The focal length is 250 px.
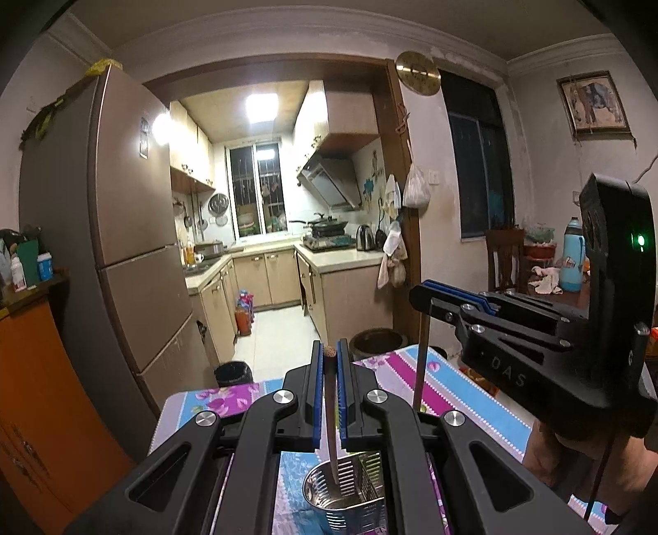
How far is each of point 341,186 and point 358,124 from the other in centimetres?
70.3

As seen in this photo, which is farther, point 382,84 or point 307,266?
point 307,266

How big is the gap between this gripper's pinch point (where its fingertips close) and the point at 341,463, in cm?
22.6

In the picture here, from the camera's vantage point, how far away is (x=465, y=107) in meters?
1.40

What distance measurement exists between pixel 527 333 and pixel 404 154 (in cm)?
146.8

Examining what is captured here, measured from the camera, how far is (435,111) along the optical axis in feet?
4.16

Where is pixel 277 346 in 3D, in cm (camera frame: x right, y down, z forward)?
(-46.6, 61.2, 227.4)

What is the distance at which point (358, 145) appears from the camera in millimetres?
1794

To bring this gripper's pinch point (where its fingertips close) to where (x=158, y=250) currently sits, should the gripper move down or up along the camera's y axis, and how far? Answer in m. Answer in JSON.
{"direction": "up", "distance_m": 0.155}

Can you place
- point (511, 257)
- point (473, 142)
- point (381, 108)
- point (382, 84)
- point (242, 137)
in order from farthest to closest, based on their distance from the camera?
point (242, 137) > point (511, 257) > point (473, 142) > point (381, 108) > point (382, 84)

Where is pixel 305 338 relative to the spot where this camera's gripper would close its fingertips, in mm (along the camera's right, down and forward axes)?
(-212, 521, 2251)

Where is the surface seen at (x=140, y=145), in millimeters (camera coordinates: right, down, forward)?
(-701, -504, 651)

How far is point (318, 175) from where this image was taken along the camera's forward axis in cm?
233.4

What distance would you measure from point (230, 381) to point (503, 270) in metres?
2.06

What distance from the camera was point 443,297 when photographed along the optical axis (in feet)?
0.48

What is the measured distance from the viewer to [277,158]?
3.23 metres

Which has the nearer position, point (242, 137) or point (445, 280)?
point (445, 280)

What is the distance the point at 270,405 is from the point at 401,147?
1.54 meters

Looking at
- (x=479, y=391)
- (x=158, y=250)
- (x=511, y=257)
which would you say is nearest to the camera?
(x=479, y=391)

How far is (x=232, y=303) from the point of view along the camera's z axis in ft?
8.14

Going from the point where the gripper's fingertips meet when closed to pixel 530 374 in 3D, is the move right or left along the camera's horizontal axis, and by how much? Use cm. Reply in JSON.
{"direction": "right", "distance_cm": 7.3}

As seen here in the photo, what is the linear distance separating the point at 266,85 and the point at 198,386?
225.9 cm

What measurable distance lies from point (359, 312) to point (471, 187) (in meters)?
1.25

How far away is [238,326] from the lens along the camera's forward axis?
99.03 inches

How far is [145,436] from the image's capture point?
0.66 metres

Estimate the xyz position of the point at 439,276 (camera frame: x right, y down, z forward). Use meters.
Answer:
(0.722, -0.026, 1.529)
